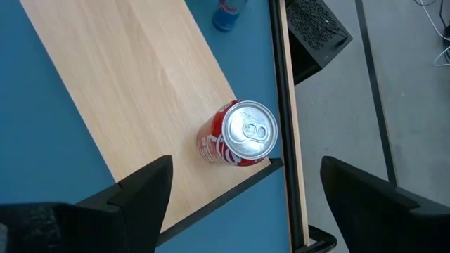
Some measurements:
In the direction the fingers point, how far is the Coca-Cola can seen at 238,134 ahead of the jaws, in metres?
around 0.091 m
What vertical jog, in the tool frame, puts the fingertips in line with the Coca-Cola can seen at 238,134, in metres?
down by 0.021 m
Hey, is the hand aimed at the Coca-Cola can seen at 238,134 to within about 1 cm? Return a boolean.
false
